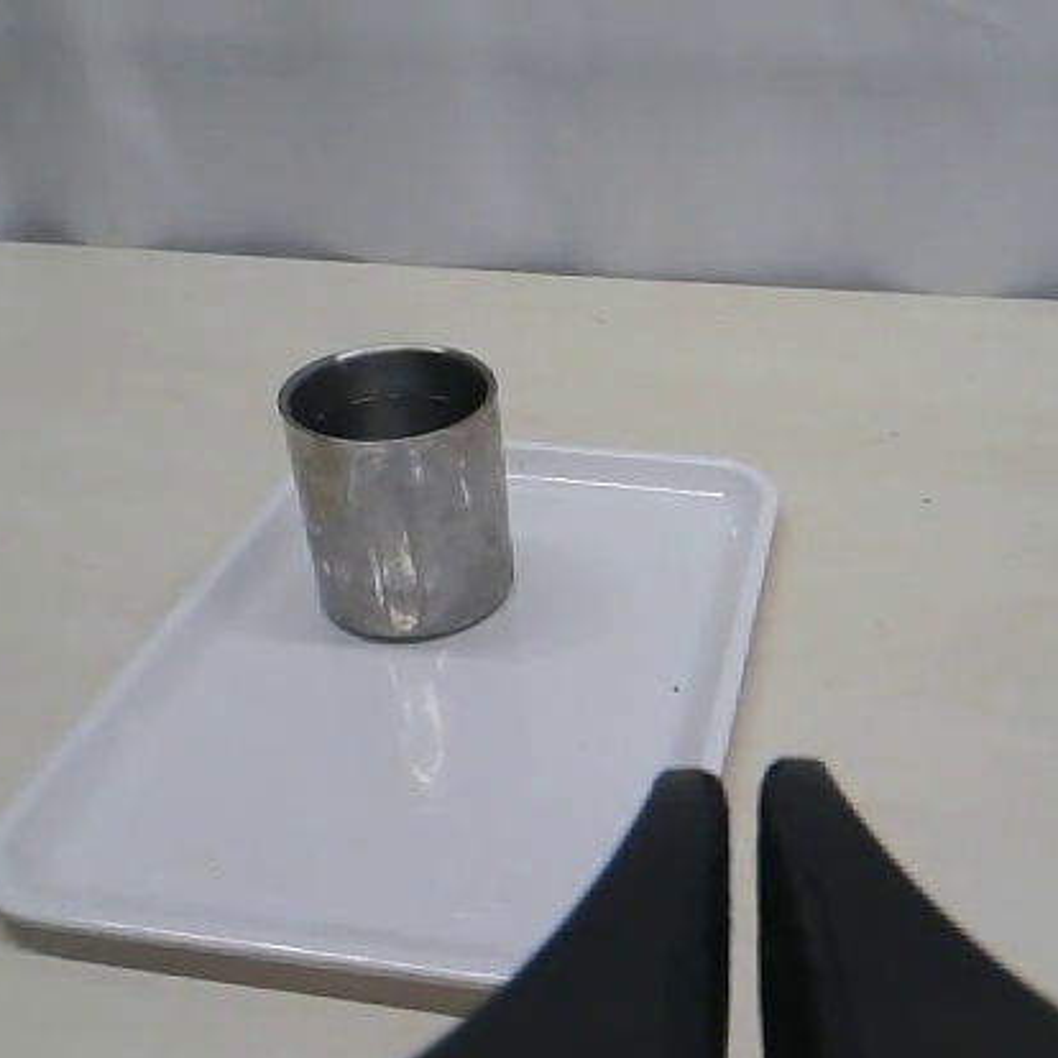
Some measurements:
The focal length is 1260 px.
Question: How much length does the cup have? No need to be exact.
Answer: Maybe 0.10 metres.

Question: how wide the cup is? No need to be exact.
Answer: My estimate is 0.07 metres.

